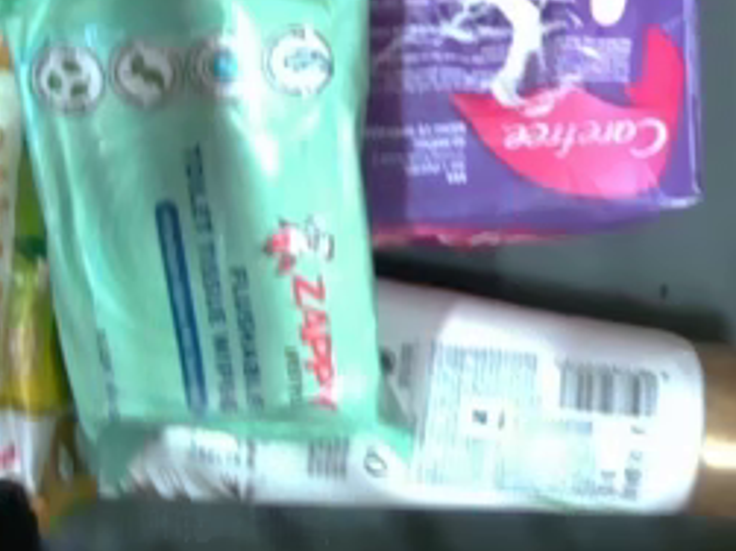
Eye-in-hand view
[request] Which object, pixel (19,529) or pixel (218,523), has more distance to the camera?
[reply] pixel (218,523)
[request] For the log: distance between pixel (599,19) and pixel (696,485)?
[reply] about 12.3 cm
[request] Of pixel (599,19) and pixel (728,274), which is a longer way from the camera?
[reply] pixel (728,274)
[request] Tell me the distance from the viewpoint to pixel (77,391).
[reply] about 22.2 cm
[request] How far is pixel (77,391) away from pixel (728,274)?
[reply] about 18.9 cm
[request] Need depth of pixel (426,441) from the camera.
[reply] about 24.8 cm
[request] For this image, determine the depth of pixel (696,485).
[reply] about 24.3 cm
[request] Distance between pixel (426,441) and pixel (19,529) please
[reply] about 15.5 cm
